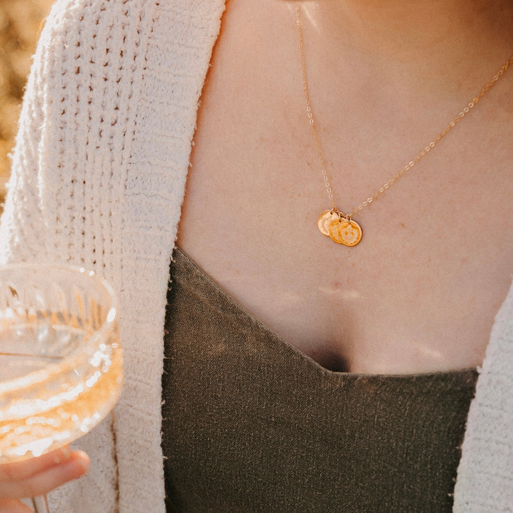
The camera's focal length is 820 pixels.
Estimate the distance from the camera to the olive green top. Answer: 46.9 centimetres
